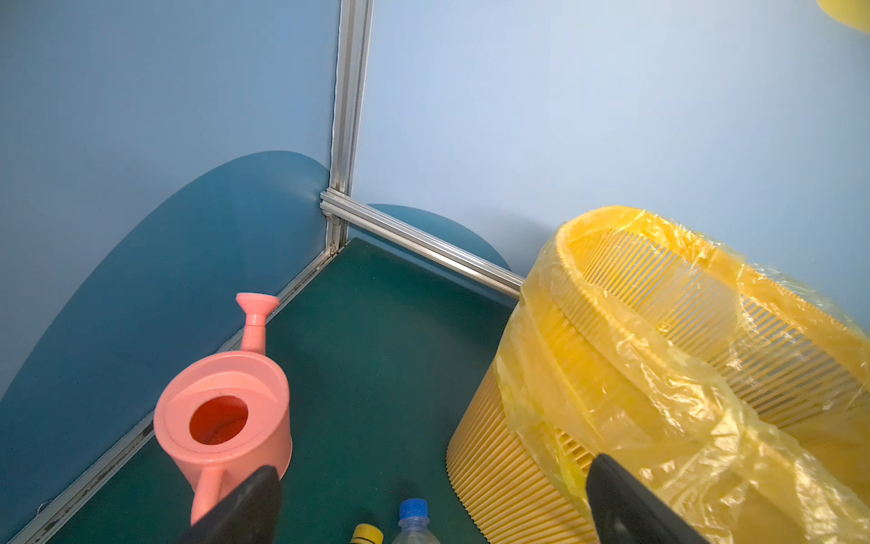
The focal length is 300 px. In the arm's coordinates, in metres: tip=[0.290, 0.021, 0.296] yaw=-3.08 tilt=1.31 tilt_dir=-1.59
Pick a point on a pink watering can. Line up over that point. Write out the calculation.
Pink watering can: at (221, 412)
Spot straight below the gripper: below the picture
Offset right in the picture ≈ -0.122 m
Offset up in the picture ≈ 0.097 m
Picture right, in the arm's axes = (cos(yaw), sin(yaw)) = (cos(-3.08), sin(-3.08)) = (-0.998, -0.062)
Picture up, in the arm's axes = (-sin(yaw), cos(yaw)) = (0.062, -0.998)
Move = offset right × picture right + offset up × picture up = -0.122 × (-0.998, -0.062) + 0.097 × (0.062, -0.998) = (0.128, -0.089) m
Goal = tip + move = (0.290, 0.021) + (0.128, -0.089) = (0.418, -0.068) m
Distance to move = √(0.128² + (-0.089)²) = 0.156 m
Lined up before moving (within 0.02 m)? 0.156 ≥ 0.02, so no
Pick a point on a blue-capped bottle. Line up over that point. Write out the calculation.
Blue-capped bottle: at (412, 527)
Spot straight below the gripper: below the picture
Offset right in the picture ≈ 0.068 m
Offset up in the picture ≈ 0.046 m
Picture right, in the arm's axes = (cos(yaw), sin(yaw)) = (cos(-3.08), sin(-3.08)) = (-0.998, -0.062)
Picture up, in the arm's axes = (-sin(yaw), cos(yaw)) = (0.062, -0.998)
Move = offset right × picture right + offset up × picture up = 0.068 × (-0.998, -0.062) + 0.046 × (0.062, -0.998) = (-0.065, -0.050) m
Goal = tip + move = (0.290, 0.021) + (-0.065, -0.050) = (0.225, -0.029) m
Distance to move = √((-0.065)² + (-0.050)²) = 0.082 m
Lined up before moving (within 0.02 m)? 0.082 ≥ 0.02, so no
